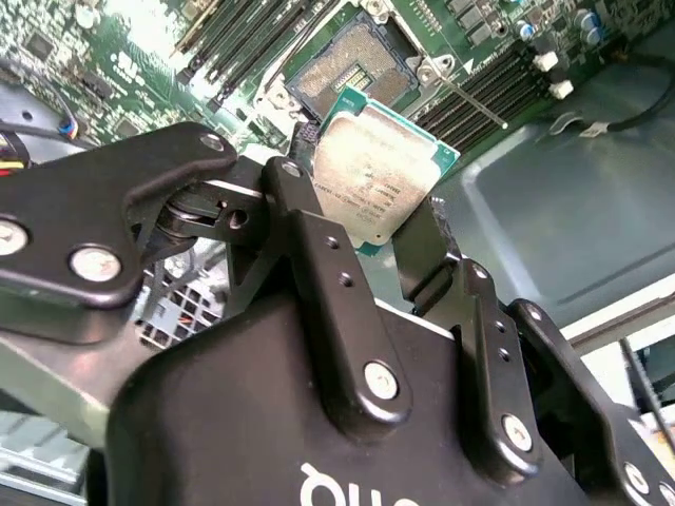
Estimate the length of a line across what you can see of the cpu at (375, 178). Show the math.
Real size ≈ 4.3 cm
Opposite edges: (317, 142), (416, 205)
Size in the image = √((416 − 317)² + (205 − 142)²) = 117 px
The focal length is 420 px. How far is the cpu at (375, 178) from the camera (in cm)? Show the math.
Depth = focal length × real size ÷ size in the image = 420 × 4.3 ÷ 117 = 15.4 cm
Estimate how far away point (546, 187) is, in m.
0.227
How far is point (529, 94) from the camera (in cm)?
24.6
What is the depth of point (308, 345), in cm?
7.4
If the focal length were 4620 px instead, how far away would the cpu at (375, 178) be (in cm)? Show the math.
Depth = focal length × real size ÷ size in the image = 4620 × 4.3 ÷ 117 = 169.8 cm
